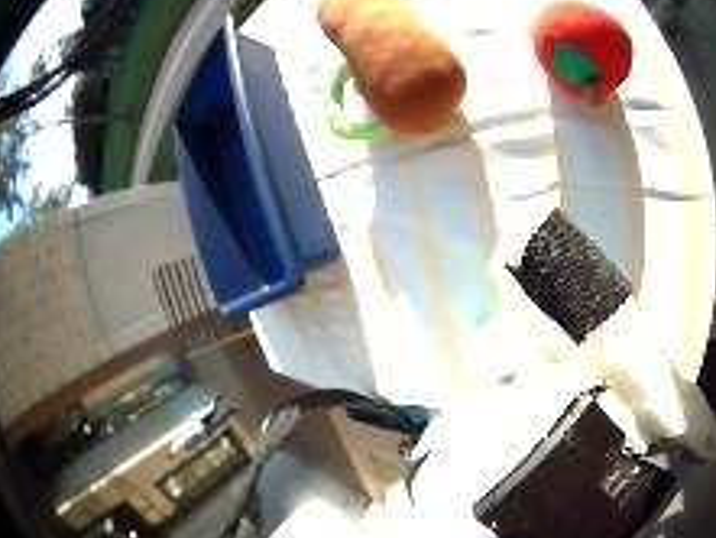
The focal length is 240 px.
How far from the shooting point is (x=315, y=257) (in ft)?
0.87

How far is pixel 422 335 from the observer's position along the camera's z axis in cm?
27.2

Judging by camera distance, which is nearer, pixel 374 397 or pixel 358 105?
pixel 358 105

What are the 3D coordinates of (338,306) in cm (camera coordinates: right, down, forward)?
(-2.8, 5.2, 34.3)

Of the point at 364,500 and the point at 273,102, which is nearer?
the point at 273,102

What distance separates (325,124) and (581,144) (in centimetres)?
27.1

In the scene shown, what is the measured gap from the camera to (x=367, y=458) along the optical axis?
77.29 inches

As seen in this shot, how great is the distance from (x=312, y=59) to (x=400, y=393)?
47.3 cm

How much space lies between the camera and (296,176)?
0.28 meters

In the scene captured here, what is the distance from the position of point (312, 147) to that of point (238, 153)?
7.49 inches

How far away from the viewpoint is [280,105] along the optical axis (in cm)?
28.4

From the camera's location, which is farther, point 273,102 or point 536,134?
point 273,102

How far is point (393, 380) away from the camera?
319 millimetres

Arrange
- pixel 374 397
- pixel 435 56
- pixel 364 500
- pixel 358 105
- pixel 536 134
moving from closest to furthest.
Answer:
pixel 435 56, pixel 536 134, pixel 358 105, pixel 374 397, pixel 364 500

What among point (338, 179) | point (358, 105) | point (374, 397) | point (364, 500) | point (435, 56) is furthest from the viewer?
point (364, 500)

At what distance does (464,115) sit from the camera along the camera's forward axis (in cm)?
18.5

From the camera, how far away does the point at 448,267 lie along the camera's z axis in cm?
23.3

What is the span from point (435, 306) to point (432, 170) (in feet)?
0.46

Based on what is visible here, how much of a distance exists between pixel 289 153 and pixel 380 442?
2.15m

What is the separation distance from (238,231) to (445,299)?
0.37 metres

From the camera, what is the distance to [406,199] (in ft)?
0.79

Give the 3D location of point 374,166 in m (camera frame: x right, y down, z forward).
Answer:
(0.015, -0.110, 0.254)

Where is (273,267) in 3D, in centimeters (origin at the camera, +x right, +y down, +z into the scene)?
(-14.0, -0.3, 40.4)
